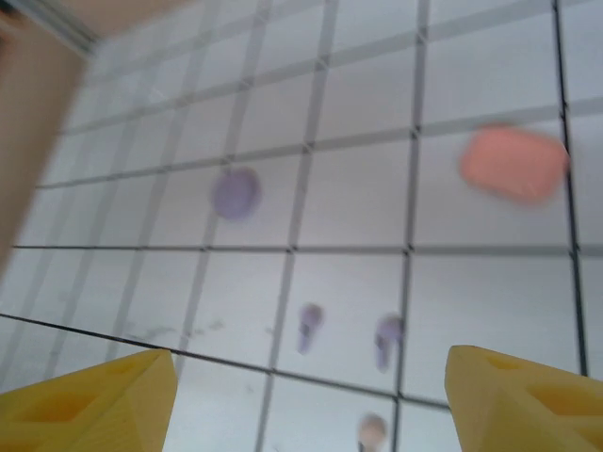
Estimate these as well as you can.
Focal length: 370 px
Nearer to camera: the lilac charging case near [237, 192], or the lilac earbud near [388, 334]?
Answer: It's the lilac earbud.
How wide must the gripper open to fit around the lilac charging case near [237, 192] (millimeters)? No need to be exact.
Answer: Probably around 46 mm.
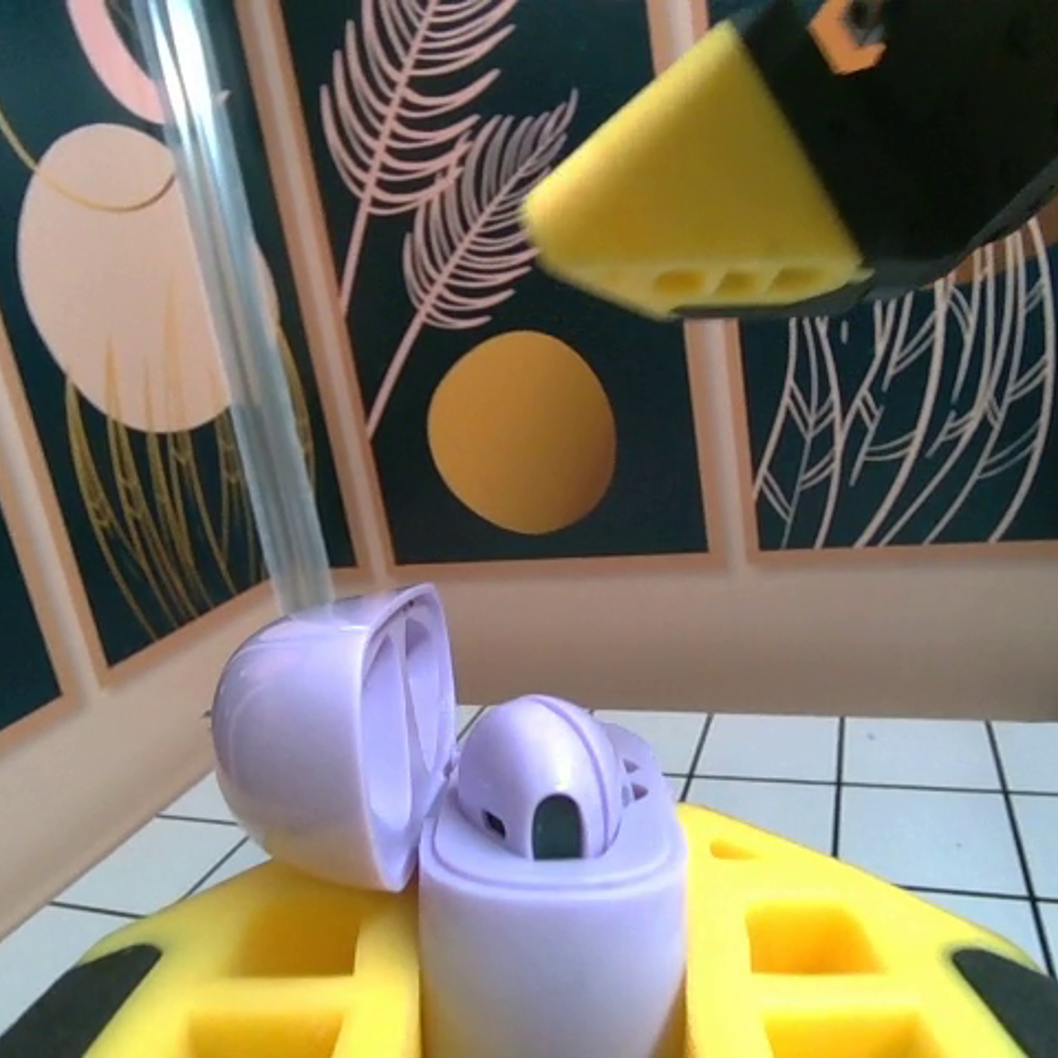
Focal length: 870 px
How wide must the gripper open to fit around the lilac earbud near [543, 783] (millimeters)? No need to be exact.
Answer: Probably around 13 mm.
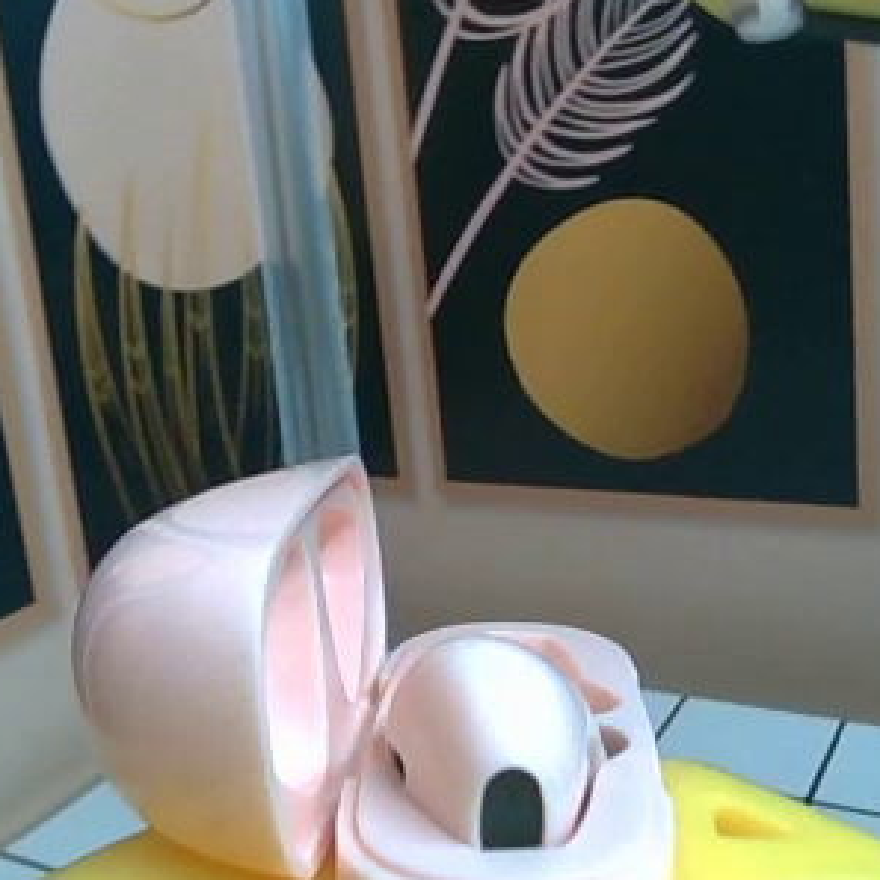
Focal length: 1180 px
How wide must the gripper open to fit around the seated pale pink earbud near [490, 736] (millimeters)? No need to be exact.
Answer: Probably around 13 mm.
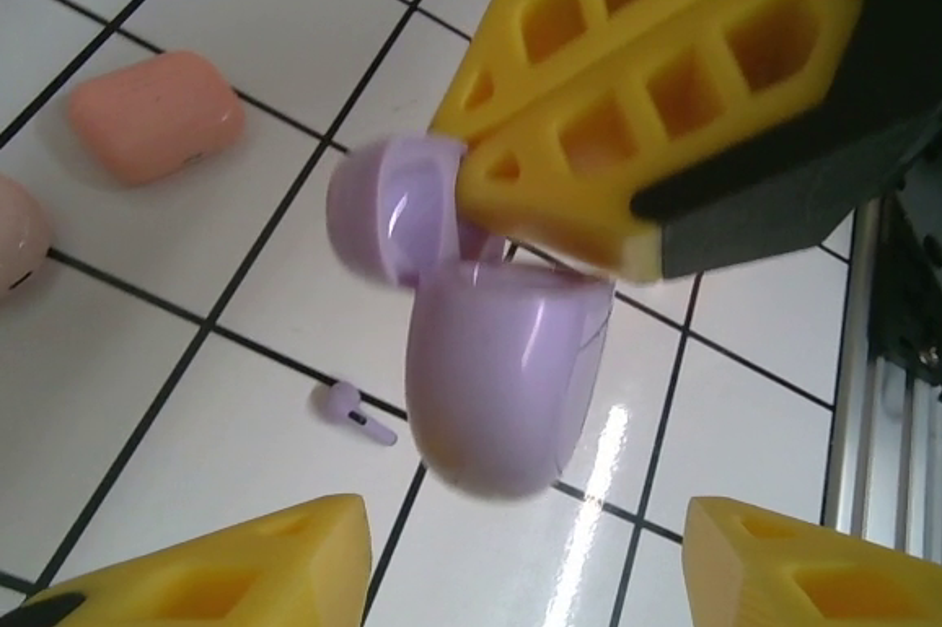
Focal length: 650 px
How wide must the gripper open to fit around the pink case near [157, 116] (millimeters)? No need to be exact.
Answer: Probably around 59 mm.
